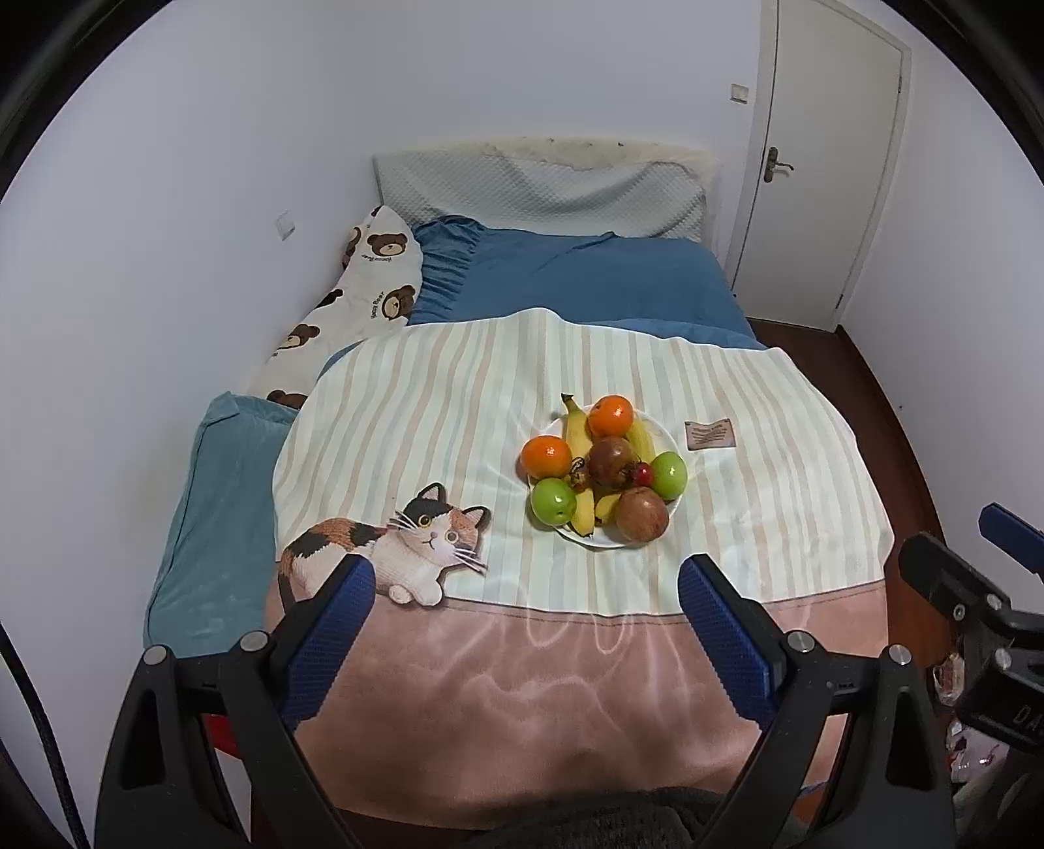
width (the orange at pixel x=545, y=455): 0.061m
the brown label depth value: 0.501m
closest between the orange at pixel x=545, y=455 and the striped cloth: The orange
